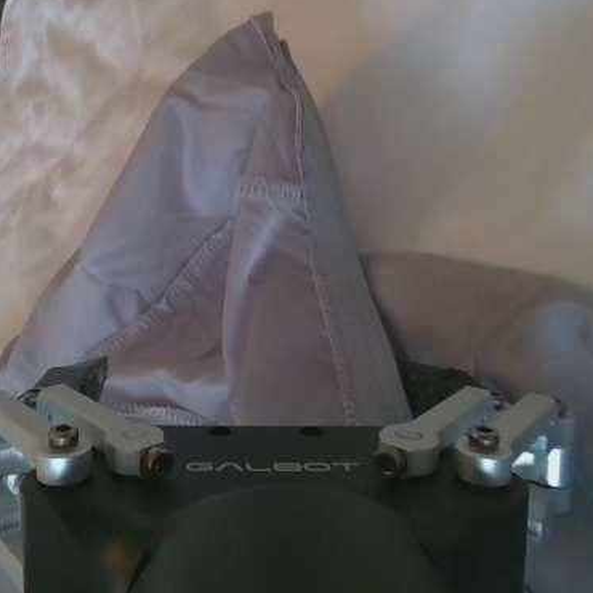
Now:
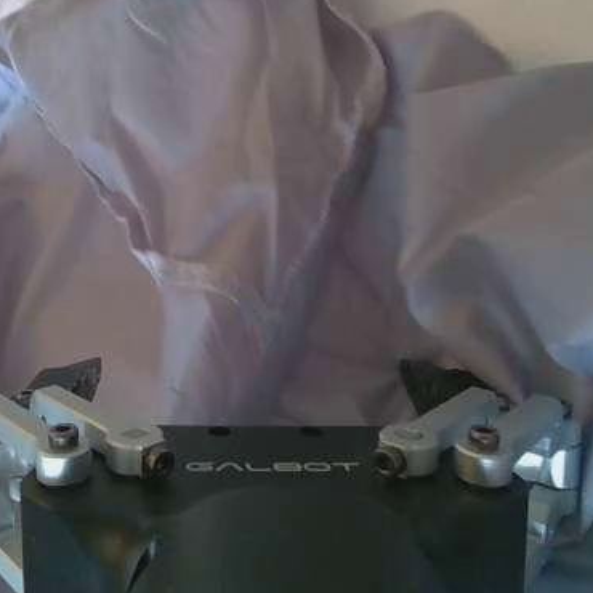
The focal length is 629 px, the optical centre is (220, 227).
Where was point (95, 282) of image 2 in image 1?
out of view
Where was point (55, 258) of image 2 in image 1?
out of view
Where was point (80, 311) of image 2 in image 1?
out of view
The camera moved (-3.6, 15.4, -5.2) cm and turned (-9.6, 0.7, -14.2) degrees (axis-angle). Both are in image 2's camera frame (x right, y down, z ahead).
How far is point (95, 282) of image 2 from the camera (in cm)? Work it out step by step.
Match in image 1: out of view, so can't triangulate
Depth ≈ 32.2 cm
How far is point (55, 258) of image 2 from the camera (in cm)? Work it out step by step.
Match in image 1: out of view, so can't triangulate
Depth ≈ 35.1 cm
